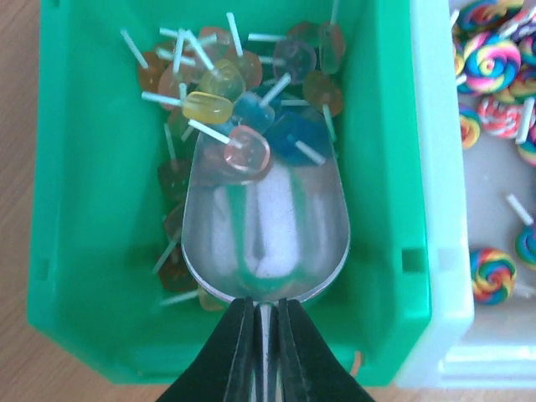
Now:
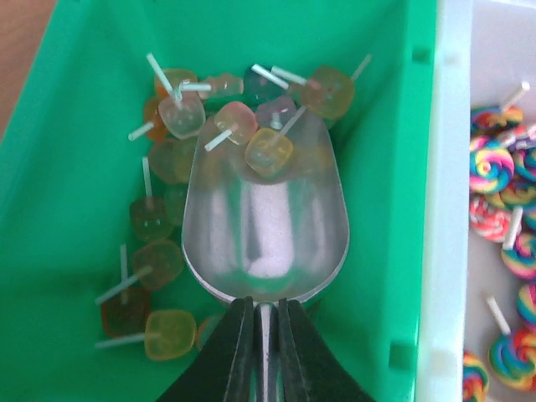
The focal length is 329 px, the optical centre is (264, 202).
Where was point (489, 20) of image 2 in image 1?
out of view
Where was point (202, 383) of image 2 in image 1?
on the gripper
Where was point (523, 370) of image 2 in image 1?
out of view
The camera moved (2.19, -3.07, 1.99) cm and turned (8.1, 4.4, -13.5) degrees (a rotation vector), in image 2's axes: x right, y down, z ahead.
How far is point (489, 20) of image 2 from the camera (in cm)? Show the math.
Same point in image 1: out of view, so can't triangulate
Estimated depth ~ 12.1 cm
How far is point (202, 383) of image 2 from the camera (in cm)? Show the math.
Same point in image 1: it moves with the camera, so can't triangulate
Estimated depth ~ 5.3 cm
